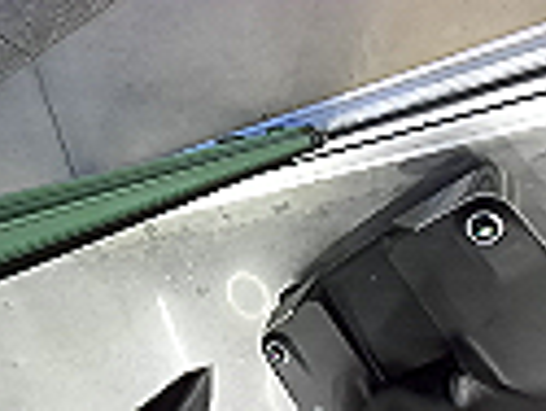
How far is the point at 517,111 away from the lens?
2.459ft

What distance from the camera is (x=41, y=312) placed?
6.321ft

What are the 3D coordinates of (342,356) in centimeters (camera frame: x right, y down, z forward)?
(15.3, 33.1, 85.9)

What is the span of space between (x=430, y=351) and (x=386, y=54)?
632 millimetres

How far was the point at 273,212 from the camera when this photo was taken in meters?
1.17

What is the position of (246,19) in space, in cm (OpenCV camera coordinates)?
(-6.6, -46.9, 99.5)

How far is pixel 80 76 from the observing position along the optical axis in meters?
1.36

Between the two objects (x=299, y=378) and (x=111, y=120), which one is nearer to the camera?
(x=299, y=378)

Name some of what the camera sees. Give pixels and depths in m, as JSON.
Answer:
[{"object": "pale ridged threshold track", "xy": [465, 80], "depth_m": 0.785}]

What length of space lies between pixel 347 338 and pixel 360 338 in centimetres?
3.1

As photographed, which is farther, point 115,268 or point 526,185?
point 115,268

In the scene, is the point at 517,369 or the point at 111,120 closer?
the point at 517,369

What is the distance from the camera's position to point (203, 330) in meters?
1.45

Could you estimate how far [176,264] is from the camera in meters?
1.42

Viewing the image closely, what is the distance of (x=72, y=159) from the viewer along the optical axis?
1504 millimetres

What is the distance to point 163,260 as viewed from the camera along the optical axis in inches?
56.78

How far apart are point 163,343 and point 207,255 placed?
1.590 feet

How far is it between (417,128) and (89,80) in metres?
1.09
